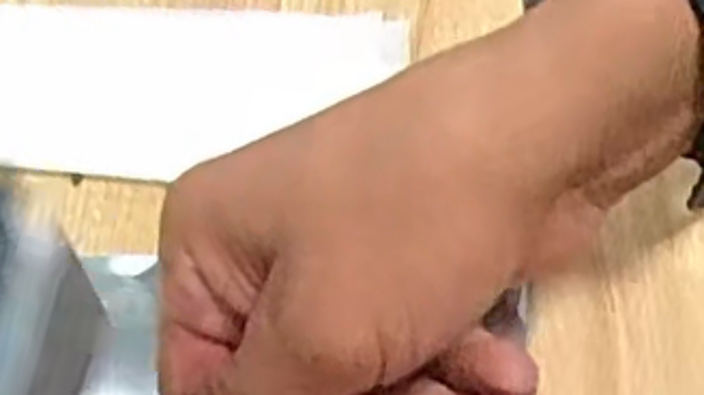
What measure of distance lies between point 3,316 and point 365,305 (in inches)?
2.78

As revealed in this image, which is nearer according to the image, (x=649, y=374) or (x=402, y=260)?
(x=402, y=260)

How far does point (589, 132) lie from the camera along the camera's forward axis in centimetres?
22.7

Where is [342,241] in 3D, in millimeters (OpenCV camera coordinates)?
(-2, 8, 225)

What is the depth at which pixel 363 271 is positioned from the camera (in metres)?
0.22

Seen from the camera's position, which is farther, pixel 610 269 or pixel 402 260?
pixel 610 269

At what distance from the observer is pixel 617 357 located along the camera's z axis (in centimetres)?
28.4

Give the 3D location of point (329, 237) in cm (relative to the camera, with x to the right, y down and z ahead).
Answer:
(-0.4, 0.7, 22.7)

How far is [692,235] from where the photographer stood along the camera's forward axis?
0.30 m

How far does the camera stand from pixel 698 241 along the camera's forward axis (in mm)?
300

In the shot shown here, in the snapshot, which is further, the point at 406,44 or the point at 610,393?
the point at 406,44

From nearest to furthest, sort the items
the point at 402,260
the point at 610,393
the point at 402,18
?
the point at 402,260, the point at 610,393, the point at 402,18

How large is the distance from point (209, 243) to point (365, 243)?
0.123 feet

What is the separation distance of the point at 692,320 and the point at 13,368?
0.15m

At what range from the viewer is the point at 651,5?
0.23m

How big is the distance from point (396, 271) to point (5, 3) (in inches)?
7.73

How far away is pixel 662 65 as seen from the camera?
8.98 inches

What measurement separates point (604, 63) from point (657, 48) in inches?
0.43

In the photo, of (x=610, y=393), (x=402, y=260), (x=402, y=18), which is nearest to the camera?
(x=402, y=260)

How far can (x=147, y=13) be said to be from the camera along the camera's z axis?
0.36 m

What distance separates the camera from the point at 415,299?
0.23 m

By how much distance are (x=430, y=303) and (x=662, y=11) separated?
0.233 ft

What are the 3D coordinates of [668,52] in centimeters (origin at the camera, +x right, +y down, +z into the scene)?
(6.1, -2.8, 22.8)
